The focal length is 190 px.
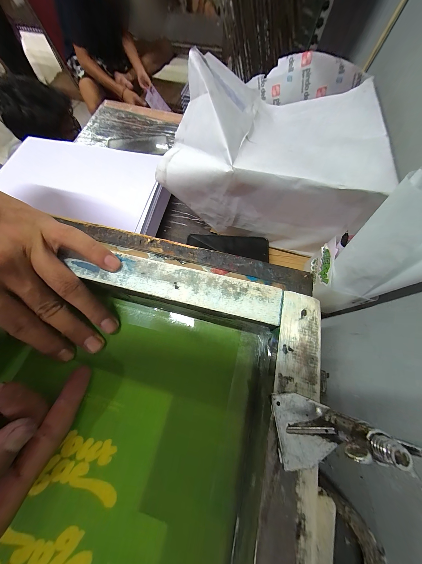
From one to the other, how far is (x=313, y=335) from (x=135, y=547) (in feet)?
0.612

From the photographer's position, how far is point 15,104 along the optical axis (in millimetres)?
602

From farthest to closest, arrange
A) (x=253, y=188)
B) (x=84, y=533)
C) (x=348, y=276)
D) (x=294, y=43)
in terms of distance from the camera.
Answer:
(x=294, y=43), (x=253, y=188), (x=348, y=276), (x=84, y=533)

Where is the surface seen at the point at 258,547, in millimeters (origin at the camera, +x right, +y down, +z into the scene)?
(24, 134, 95)

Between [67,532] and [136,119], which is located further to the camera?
[136,119]

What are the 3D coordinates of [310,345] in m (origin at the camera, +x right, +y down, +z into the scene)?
(0.070, 0.045, 0.132)

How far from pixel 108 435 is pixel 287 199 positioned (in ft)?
1.132

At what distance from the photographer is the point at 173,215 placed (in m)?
0.429

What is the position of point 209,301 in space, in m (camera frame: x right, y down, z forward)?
(-0.001, 0.015, 0.144)

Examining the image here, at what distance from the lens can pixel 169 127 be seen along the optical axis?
541 millimetres

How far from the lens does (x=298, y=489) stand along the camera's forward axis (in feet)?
0.341

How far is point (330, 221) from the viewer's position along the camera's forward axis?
0.990 feet

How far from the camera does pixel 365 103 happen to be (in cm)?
32.1

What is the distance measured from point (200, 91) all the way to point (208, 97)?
1.9 centimetres

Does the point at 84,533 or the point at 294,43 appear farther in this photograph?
the point at 294,43

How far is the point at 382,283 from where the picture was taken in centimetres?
21.7

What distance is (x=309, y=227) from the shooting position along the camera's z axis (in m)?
0.323

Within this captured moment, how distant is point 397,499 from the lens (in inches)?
6.99

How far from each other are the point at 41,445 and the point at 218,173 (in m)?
0.339

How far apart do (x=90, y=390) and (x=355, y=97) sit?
0.598 metres

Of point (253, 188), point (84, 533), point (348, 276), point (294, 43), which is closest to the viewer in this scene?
point (84, 533)

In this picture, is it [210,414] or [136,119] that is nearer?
[210,414]

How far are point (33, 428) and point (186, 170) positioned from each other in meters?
0.346
